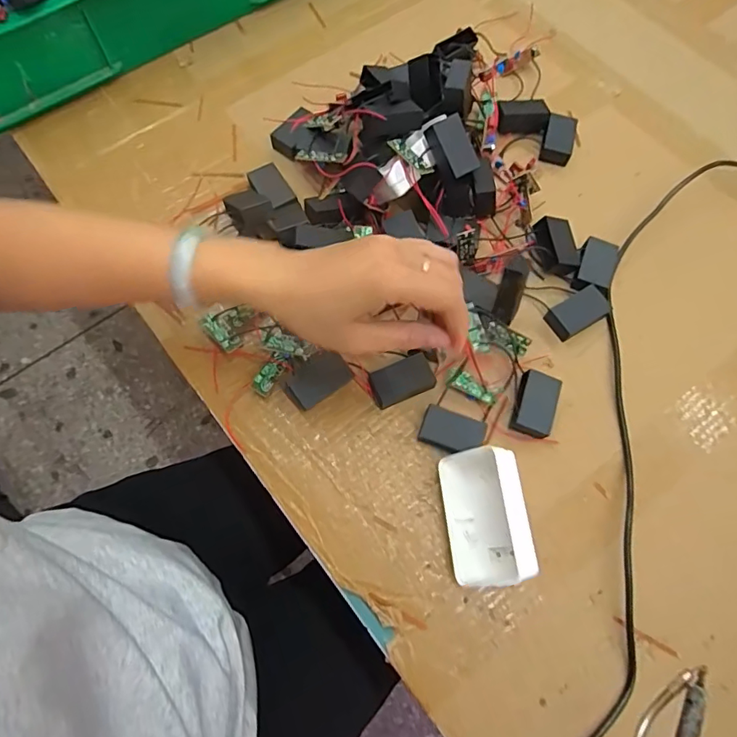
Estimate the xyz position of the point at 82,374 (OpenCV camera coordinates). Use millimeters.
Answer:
(-694, 14, 1203)

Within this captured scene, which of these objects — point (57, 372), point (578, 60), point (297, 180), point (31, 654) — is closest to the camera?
point (31, 654)

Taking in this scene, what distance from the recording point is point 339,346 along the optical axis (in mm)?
311

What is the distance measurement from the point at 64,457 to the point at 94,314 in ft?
1.184

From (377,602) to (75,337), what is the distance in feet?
3.887

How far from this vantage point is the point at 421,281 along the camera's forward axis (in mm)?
291

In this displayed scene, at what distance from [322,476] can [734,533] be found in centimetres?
32.0

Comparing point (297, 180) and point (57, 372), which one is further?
point (57, 372)

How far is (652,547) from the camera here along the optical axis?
0.369 metres

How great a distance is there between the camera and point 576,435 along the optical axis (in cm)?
39.7

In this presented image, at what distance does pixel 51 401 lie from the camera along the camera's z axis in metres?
1.175

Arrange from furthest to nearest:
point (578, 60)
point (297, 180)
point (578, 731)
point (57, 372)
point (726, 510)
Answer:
point (57, 372) → point (578, 60) → point (297, 180) → point (726, 510) → point (578, 731)

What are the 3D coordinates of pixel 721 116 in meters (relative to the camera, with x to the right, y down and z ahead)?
(0.382, -0.273, 0.530)

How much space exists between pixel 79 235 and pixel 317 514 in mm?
249

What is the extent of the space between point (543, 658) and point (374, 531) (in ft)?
0.477

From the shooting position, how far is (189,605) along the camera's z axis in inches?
16.24

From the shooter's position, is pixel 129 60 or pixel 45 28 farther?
pixel 129 60

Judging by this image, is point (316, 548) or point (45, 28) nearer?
point (316, 548)

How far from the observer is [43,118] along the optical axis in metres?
0.497

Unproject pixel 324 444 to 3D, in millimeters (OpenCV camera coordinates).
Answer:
(-35, 61, 393)

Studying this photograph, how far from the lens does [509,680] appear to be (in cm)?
34.0

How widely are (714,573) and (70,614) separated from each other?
1.402ft

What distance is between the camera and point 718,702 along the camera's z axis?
13.14 inches
